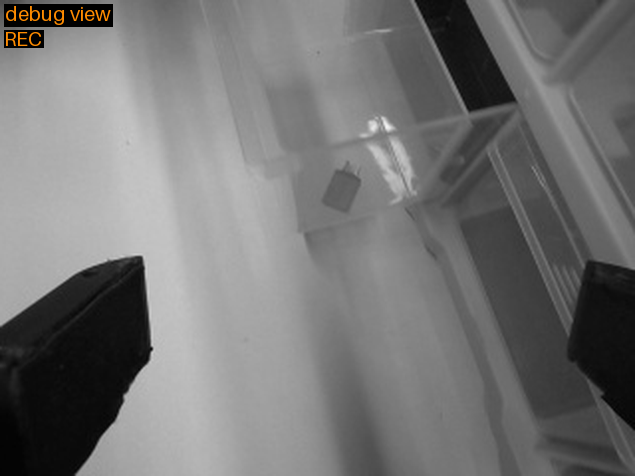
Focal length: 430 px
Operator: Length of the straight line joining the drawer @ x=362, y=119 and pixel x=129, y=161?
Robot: 5.5 in
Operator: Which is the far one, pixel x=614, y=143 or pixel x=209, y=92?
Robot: pixel x=209, y=92
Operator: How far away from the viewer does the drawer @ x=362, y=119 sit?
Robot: 10.6 in
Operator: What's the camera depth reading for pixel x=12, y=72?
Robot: 10.3 in
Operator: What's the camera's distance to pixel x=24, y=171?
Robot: 9.5 in
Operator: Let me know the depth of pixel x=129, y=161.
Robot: 9.8 in
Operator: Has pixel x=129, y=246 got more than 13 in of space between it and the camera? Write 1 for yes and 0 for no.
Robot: 0
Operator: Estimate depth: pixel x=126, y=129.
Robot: 10.0 in
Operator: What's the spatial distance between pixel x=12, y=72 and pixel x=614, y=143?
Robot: 12.4 in
